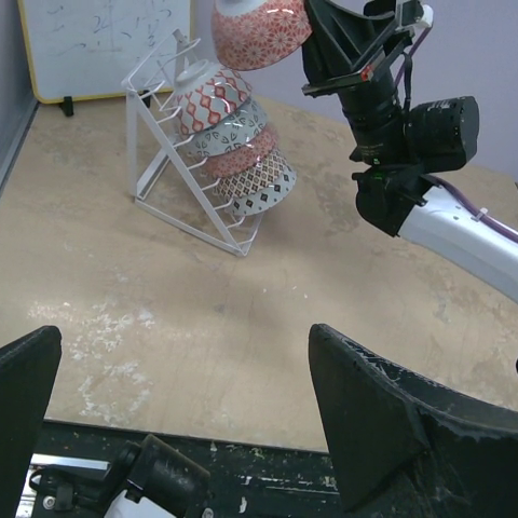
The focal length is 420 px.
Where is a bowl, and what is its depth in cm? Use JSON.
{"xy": [256, 32], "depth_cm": 37.9}
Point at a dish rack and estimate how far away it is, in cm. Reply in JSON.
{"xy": [241, 237], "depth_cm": 68.5}
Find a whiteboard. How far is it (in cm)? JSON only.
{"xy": [85, 43], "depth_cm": 67.3}
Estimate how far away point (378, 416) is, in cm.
8.6
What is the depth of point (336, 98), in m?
0.907
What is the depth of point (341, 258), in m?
0.739
